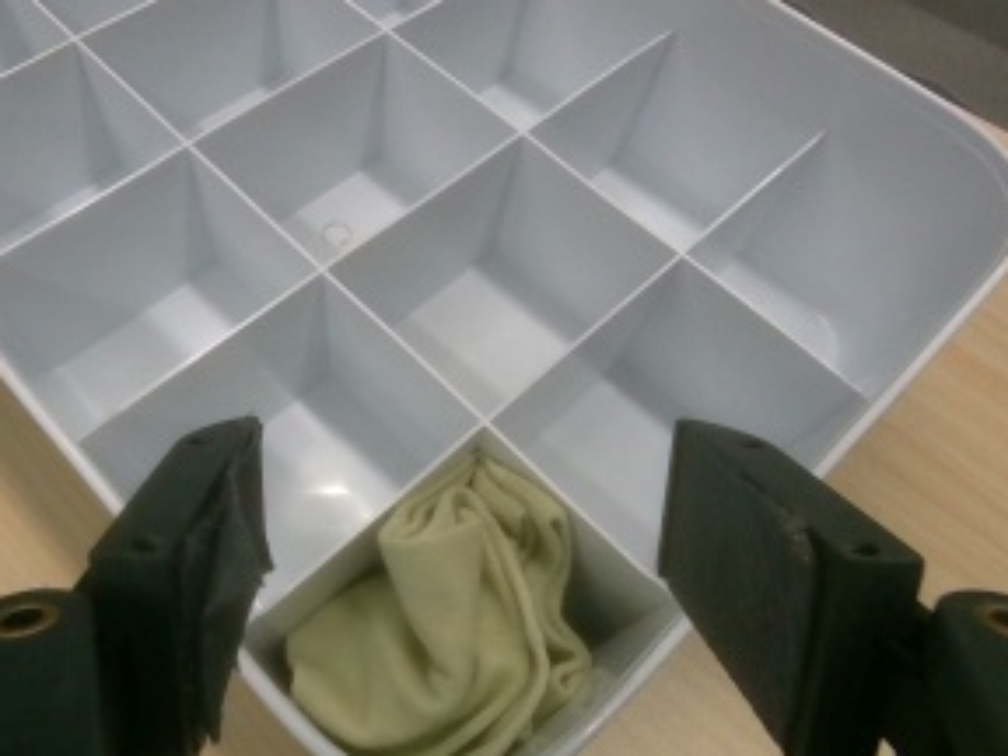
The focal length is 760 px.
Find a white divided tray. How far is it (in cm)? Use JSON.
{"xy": [516, 229], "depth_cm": 26.0}
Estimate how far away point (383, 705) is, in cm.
16.4
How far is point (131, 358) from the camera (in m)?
0.251
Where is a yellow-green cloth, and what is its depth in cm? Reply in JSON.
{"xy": [439, 656], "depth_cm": 16.2}
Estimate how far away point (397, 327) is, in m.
0.259
